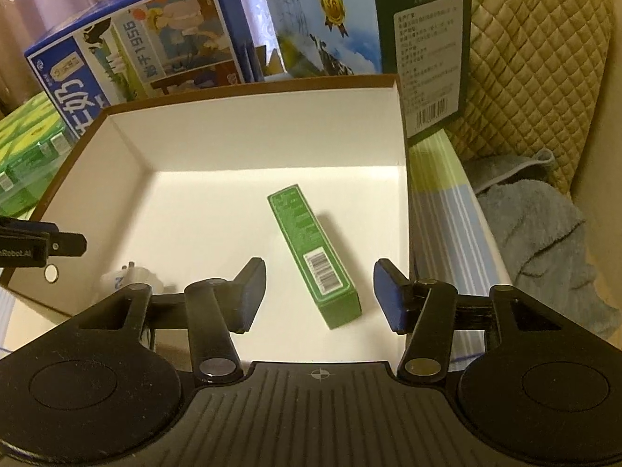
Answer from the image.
Judging by the image, how wide do you think the narrow green carton at pixel (326,279) is?
a) 3 cm
b) 5 cm
a)
How long would the narrow green carton at pixel (326,279) be if I held it up to a ruler?
a) 57 cm
b) 6 cm
c) 13 cm
d) 27 cm
c)
What's the range from the camera to the box at pixel (350,7)?
a) 15 cm
b) 56 cm
c) 29 cm
d) 109 cm
c)
